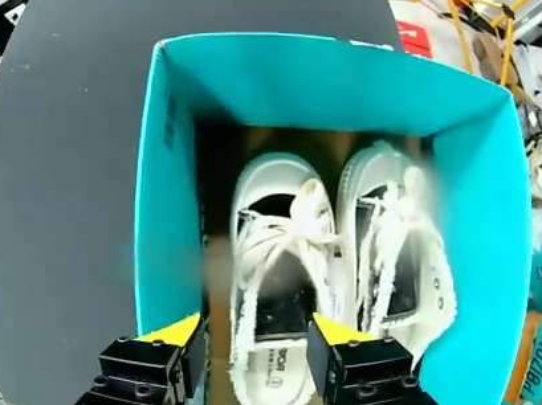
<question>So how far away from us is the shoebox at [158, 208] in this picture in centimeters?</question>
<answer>15 centimetres</answer>
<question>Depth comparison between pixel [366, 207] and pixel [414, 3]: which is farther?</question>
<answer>Pixel [414, 3]</answer>
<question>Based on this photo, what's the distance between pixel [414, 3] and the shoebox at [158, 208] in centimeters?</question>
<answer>202 centimetres</answer>
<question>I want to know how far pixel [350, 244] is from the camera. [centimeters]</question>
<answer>25 centimetres</answer>
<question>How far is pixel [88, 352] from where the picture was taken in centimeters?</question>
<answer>25 centimetres</answer>
